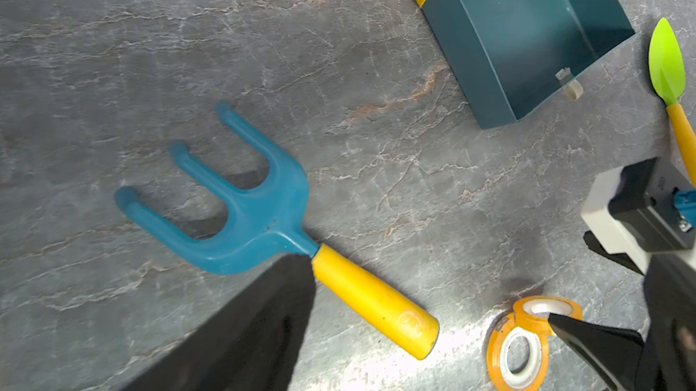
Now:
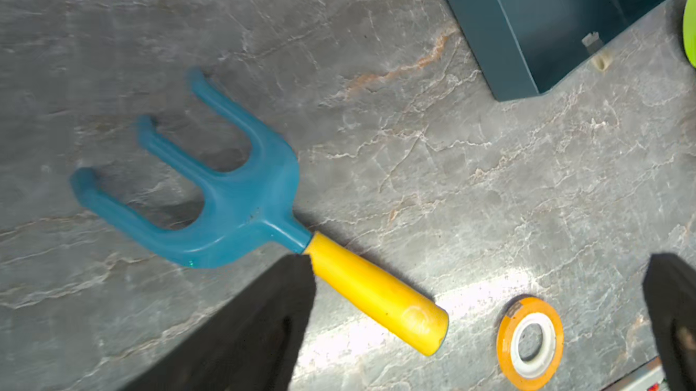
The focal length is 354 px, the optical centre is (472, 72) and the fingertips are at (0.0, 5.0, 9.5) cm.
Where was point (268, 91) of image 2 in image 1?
[283, 120]
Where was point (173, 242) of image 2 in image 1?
[200, 250]
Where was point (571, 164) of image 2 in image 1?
[550, 186]
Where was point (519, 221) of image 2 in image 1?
[503, 238]
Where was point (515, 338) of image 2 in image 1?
[504, 351]
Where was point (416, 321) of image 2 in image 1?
[410, 325]
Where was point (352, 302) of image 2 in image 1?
[352, 307]
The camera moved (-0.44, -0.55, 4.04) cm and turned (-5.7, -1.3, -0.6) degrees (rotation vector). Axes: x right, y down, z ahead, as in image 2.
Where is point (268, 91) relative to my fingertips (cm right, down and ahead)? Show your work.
In image 1: (283, 120)
Lens distortion: small
Corrected for the turn = (283, 120) rotated by (5.7, 1.3, 0.6) degrees = (294, 82)
Disparity in x = 294 − 268 = 26 px
Pixels from centre = 294 − 472 = -178 px
Depth = (focal length × move right − pixels from centre × move ahead) ÷ disparity = (354 × (-0.44) − (-178) × 4.04) ÷ 26 = (-155.76 − (-719.12)) ÷ 26 = 563.36 ÷ 26 = 21.7 cm
Right of the camera = (x − centre x) × depth ÷ focal length = (268 − 472) × 21.7 ÷ 354 = -12.5 cm
Down from the camera = (y − centre y) × depth ÷ focal length = (91 − 72) × 21.7 ÷ 354 = 1.2 cm
Offset = (right, down, depth) − fingertips = (-12.5, 1.2, 21.7) − (0.0, 5.0, 9.5) = (-12.5, -3.8, 12.2) cm
Between the fingers? no
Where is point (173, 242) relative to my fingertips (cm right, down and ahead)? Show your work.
In image 1: (200, 250)
Lens distortion: small
Corrected for the turn = (200, 250) rotated by (5.7, 1.3, 0.6) degrees = (222, 203)
Disparity in x = 222 − 173 = 49 px
Pixels from centre = 222 − 472 = -250 px
Depth = (focal length × move right − pixels from centre × move ahead) ÷ disparity = (354 × (-0.44) − (-250) × 4.04) ÷ 49 = (-155.76 − (-1010)) ÷ 49 = 854.24 ÷ 49 = 17.4 cm
Right of the camera ≈ -14.8 cm
Down from the camera ≈ 7.9 cm
Offset = (right, down, depth) − fingertips = (-14.8, 7.9, 17.4) − (0.0, 5.0, 9.5) = (-14.8, 2.9, 7.9) cm
Between the fingers? no
